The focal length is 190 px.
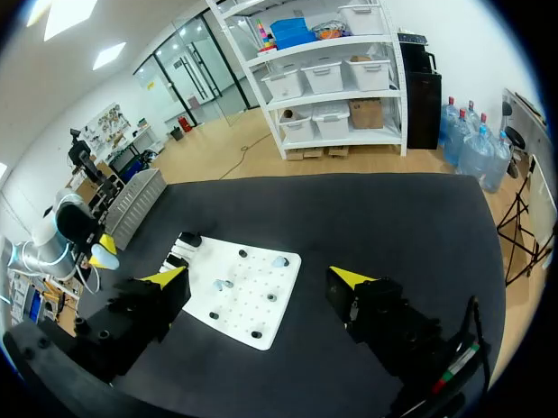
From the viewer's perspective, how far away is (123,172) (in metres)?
2.757

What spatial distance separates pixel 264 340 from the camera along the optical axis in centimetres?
21.9

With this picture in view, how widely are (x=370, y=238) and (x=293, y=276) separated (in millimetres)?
133

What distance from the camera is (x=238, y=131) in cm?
274.6

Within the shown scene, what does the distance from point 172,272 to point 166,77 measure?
4737 mm

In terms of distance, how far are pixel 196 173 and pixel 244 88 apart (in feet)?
6.636

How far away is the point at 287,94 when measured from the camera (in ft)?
4.309

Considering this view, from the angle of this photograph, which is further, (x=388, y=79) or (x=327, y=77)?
(x=327, y=77)

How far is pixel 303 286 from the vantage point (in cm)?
26.4

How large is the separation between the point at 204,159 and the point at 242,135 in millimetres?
656

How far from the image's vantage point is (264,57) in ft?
3.583

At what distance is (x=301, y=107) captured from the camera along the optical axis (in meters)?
1.493

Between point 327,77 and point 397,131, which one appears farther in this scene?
point 397,131

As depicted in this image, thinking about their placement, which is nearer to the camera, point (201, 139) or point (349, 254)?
point (349, 254)

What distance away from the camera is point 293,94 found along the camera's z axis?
130.3 cm

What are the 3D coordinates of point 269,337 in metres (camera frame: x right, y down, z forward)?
(-0.009, 0.178, 0.221)

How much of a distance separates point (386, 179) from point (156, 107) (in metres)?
5.271

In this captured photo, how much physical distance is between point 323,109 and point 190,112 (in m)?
3.605

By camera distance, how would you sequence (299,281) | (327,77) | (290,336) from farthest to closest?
(327,77), (299,281), (290,336)

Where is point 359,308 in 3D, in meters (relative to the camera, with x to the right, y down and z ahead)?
(0.037, 0.045, 0.072)

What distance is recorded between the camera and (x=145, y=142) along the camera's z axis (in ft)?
11.526

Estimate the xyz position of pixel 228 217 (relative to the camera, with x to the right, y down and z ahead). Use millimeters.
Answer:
(-111, 19, 411)

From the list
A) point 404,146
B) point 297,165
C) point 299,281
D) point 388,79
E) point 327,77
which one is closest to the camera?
point 299,281
